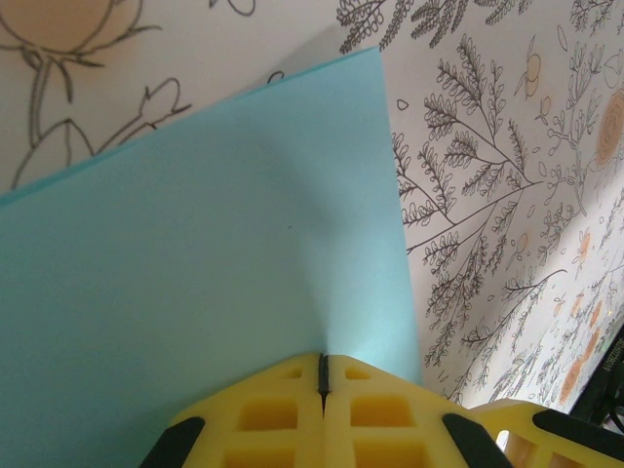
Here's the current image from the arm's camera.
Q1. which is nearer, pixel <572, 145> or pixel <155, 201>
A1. pixel <155, 201>

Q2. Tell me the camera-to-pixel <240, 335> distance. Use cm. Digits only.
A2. 7.6

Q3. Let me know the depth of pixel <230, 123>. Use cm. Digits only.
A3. 6.4

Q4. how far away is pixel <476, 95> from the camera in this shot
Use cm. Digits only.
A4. 10.9

